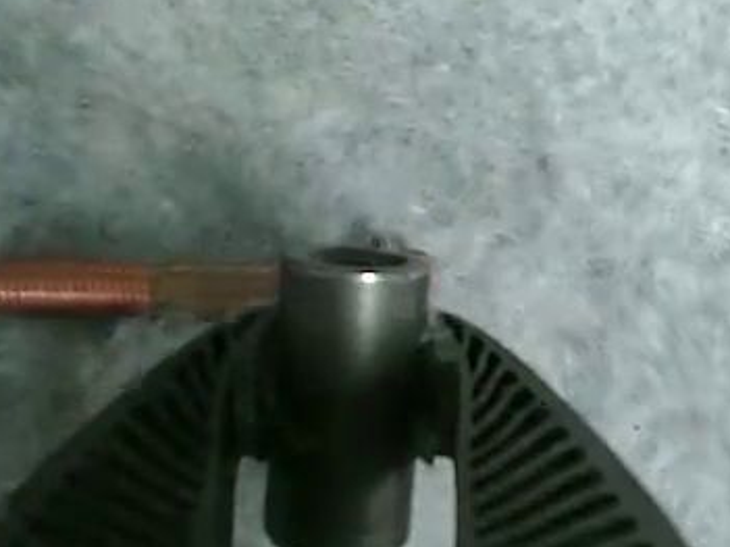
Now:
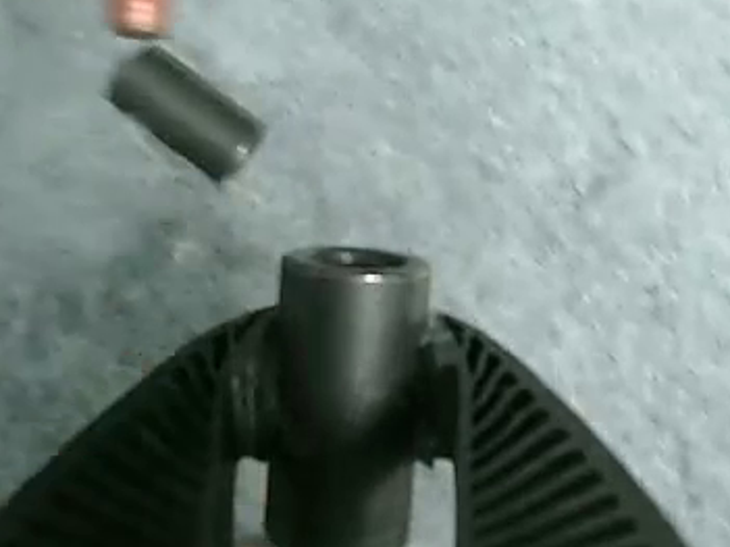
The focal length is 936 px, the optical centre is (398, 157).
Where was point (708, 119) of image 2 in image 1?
out of view
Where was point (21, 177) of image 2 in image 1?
out of view
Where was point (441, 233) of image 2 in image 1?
out of view
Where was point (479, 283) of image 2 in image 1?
out of view
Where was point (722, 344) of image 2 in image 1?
out of view
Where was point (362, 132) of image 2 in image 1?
out of view
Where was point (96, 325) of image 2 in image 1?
[46, 74]
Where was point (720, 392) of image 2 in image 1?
out of view
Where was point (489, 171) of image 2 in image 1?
out of view
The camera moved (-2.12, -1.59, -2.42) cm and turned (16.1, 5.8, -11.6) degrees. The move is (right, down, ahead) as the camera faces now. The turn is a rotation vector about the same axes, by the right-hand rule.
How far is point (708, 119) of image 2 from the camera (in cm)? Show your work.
Match in image 1: out of view, so can't triangulate
Depth ≈ 34.4 cm
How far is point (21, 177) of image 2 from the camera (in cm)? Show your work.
Match in image 1: out of view, so can't triangulate
Depth ≈ 19.9 cm
